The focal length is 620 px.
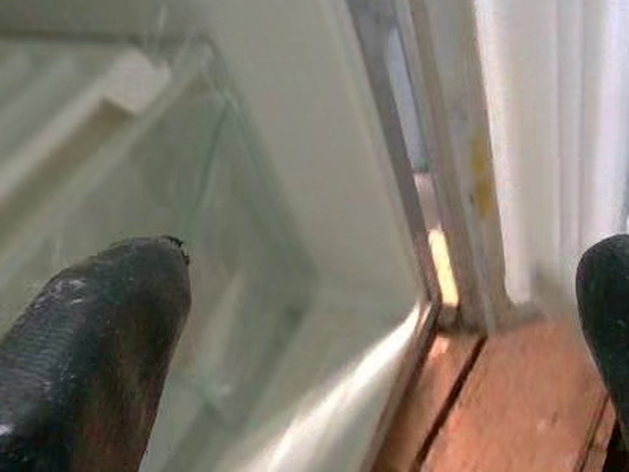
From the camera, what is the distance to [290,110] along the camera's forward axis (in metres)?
0.36

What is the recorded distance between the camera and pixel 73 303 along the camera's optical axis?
0.07m

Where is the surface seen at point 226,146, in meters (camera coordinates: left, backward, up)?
(0.052, -0.374, 0.053)

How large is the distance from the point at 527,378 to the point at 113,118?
0.35m

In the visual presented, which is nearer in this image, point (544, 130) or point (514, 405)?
point (544, 130)

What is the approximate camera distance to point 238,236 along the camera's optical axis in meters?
0.41

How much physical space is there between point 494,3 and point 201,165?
18.4 centimetres

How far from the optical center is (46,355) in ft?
0.21

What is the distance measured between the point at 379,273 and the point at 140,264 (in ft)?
1.23

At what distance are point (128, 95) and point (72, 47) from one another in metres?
0.04

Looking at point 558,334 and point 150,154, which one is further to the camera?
point 558,334

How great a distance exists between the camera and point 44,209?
271 mm

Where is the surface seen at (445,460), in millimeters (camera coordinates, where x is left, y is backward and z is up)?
(-96, -445, -165)

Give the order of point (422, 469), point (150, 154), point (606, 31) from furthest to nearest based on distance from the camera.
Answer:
point (422, 469)
point (150, 154)
point (606, 31)

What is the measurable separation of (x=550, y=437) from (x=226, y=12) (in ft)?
1.17

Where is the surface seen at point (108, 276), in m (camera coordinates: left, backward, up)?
(0.026, -0.078, -0.005)

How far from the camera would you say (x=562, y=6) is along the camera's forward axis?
0.21 meters

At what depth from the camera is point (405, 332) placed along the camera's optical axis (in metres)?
0.46

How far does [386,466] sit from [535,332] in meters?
0.16

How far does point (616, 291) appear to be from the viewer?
0.09 metres

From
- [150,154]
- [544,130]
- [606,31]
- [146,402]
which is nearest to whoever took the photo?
[146,402]

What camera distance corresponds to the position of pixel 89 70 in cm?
29.0

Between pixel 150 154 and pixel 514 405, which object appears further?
pixel 514 405
